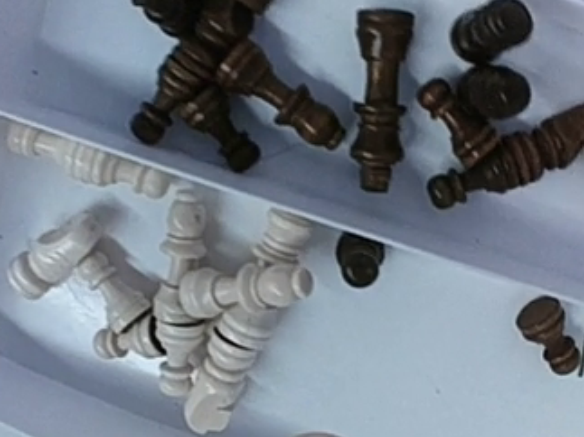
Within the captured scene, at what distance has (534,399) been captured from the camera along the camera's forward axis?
0.661ft

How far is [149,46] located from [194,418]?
0.124 metres

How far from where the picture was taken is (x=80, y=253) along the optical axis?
0.195 meters

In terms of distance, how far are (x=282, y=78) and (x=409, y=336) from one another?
94mm

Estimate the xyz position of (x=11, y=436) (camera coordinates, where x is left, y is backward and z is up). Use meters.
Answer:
(0.118, -0.231, -0.092)

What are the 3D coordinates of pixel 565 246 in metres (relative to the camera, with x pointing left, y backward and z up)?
(-0.090, -0.189, -0.010)

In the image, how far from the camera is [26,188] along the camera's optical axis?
20.8 centimetres

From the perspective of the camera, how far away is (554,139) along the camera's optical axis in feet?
0.560

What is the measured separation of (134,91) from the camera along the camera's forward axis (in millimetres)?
196

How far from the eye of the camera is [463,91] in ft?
0.582

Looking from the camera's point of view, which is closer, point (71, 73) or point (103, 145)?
point (103, 145)

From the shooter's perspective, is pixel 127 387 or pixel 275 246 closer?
pixel 275 246

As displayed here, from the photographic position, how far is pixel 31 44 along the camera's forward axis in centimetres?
19.6

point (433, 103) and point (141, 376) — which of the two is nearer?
point (433, 103)

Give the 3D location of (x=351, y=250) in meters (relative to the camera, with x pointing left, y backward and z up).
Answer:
(-0.017, -0.178, -0.009)

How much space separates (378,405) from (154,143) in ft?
0.384

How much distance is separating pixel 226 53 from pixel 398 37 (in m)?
0.051

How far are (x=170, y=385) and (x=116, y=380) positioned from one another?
0.102 feet

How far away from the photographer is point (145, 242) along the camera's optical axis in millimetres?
206

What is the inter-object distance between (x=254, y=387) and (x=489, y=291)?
0.286 ft

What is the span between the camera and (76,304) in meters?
0.214
